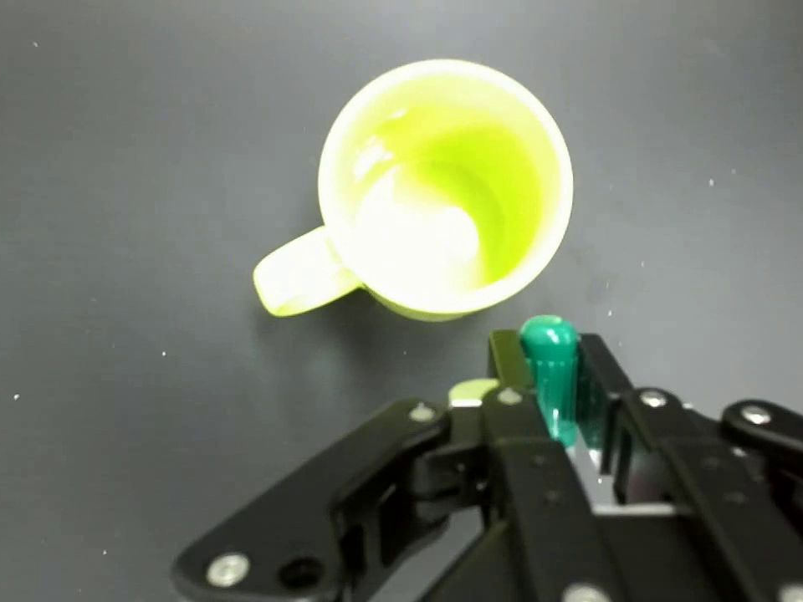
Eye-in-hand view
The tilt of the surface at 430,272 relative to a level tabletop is 4 deg.
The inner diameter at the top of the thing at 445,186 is 0.08 m.
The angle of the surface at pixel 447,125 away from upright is 0 deg.
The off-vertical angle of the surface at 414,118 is 1 deg.
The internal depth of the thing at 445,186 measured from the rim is 0.09 m.
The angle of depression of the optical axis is 86 deg.
